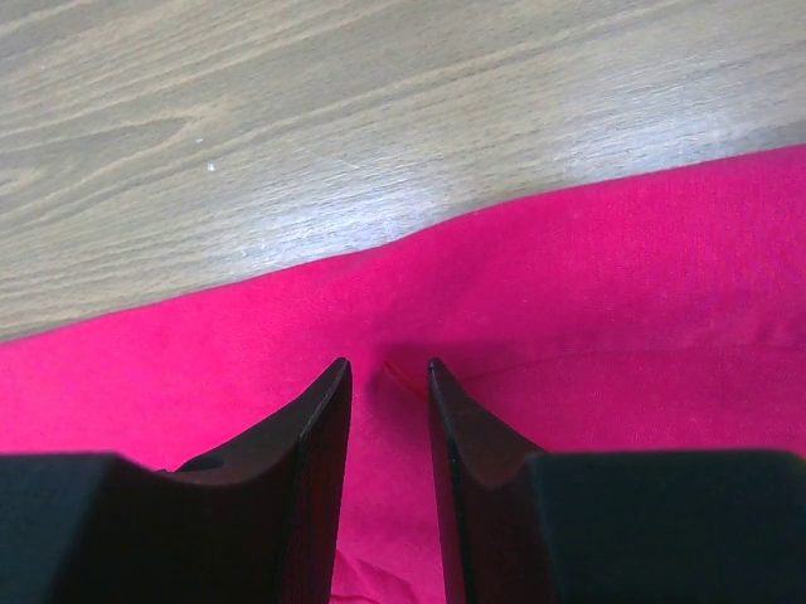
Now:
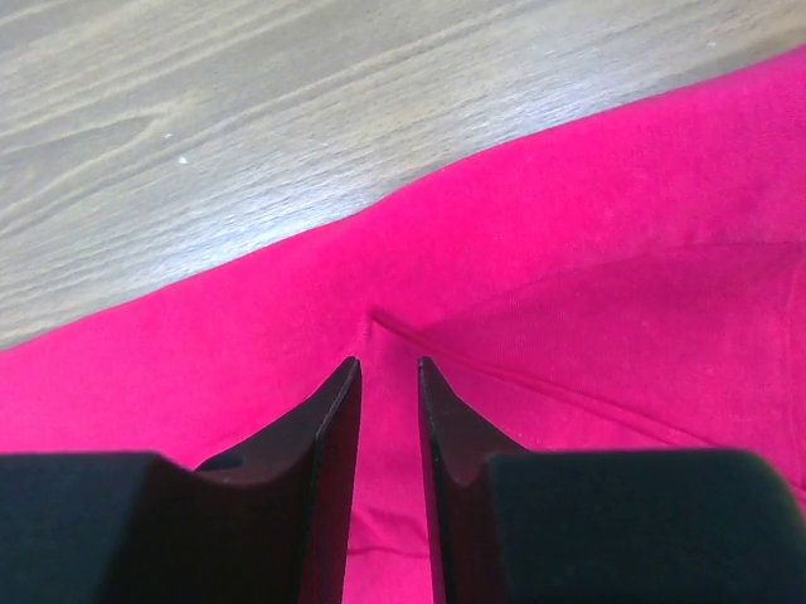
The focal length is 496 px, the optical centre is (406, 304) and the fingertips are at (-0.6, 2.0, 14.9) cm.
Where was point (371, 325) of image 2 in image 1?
[380, 372]
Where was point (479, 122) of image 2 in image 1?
[527, 160]
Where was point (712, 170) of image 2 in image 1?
[801, 262]
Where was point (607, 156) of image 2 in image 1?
[669, 225]
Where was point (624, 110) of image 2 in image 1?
[698, 169]
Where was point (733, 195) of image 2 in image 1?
out of view
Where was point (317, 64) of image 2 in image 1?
[356, 79]
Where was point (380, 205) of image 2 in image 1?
[404, 242]
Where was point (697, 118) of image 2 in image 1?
[790, 193]
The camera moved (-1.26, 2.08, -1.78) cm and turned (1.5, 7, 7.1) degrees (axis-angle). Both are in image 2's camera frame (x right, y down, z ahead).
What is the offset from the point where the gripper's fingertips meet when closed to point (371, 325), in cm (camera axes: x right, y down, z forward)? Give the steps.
In image 1: (380, 372)
Lens distortion: small
With the camera's turn undone = (380, 372) rotated by (-1.5, -7, -7.1) degrees = (328, 393)
Shift in y = 393 - 325 = 68 px
Pixels from centre = 393 - 304 = 89 px
Depth = (focal length · move down - pixels from centre · move ahead) / shift = (496 · 2.08 - 89 · (-1.78)) / 68 = (1031.68 - (-158.42)) / 68 = 1190.1 / 68 = 17.5 cm
Right of the camera = (x - centre x) · depth / focal length = (371 - 406) · 17.5 / 496 = -1.2 cm
Down from the camera = (y - centre y) · depth / focal length = (325 - 304) · 17.5 / 496 = 0.7 cm
Offset = (right, down, depth) - fingertips = (-1.2, 0.7, 17.5) - (-0.6, 2.0, 14.9) = (-0.6, -1.3, 2.6) cm
If I closed now, would that point be between the fingertips? no
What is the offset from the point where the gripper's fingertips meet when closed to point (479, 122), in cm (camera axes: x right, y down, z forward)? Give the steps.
In image 1: (527, 160)
Lens distortion: small
With the camera's turn undone = (527, 160) rotated by (-1.5, -7, -7.1) degrees = (447, 167)
Shift in y = 167 - 122 = 45 px
Pixels from centre = 167 - 304 = -137 px
Depth = (focal length · move down - pixels from centre · move ahead) / shift = (496 · 2.08 - (-137) · (-1.78)) / 45 = (1031.68 - 243.86) / 45 = 787.82 / 45 = 17.5 cm
Right of the camera = (x - centre x) · depth / focal length = (479 - 406) · 17.5 / 496 = 2.6 cm
Down from the camera = (y - centre y) · depth / focal length = (122 - 304) · 17.5 / 496 = -6.4 cm
Offset = (right, down, depth) - fingertips = (2.6, -6.4, 17.5) - (-0.6, 2.0, 14.9) = (3.2, -8.4, 2.6) cm
If I closed now, would that point be between the fingertips? no
